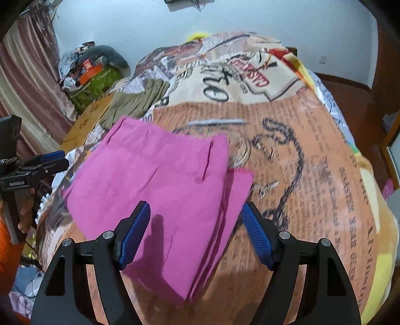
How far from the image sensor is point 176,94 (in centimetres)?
35.1

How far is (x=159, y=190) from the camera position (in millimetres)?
140

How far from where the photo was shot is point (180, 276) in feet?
0.33

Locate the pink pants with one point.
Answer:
(160, 180)

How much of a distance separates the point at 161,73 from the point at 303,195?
709mm

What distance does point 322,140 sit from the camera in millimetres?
184

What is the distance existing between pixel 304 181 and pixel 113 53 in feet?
6.17

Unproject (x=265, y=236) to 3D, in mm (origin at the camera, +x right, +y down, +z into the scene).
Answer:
(38, 38, 71)

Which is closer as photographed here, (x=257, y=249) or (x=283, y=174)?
(x=257, y=249)

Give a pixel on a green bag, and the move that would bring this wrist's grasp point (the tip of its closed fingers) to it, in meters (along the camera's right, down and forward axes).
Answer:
[97,80], offset (-1.005, -0.917, 1.045)

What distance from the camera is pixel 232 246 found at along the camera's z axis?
0.439 ft

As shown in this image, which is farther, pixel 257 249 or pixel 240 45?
pixel 240 45

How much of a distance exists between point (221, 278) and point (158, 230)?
0.243 feet

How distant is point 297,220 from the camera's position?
5.99 inches

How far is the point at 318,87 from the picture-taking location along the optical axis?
273mm

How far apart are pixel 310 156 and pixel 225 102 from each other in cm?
20.6

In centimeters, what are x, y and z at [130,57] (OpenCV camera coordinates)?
(-73.0, -121.5, 130.5)

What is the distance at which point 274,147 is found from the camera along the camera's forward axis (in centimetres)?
23.7

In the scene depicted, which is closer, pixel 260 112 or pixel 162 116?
pixel 260 112
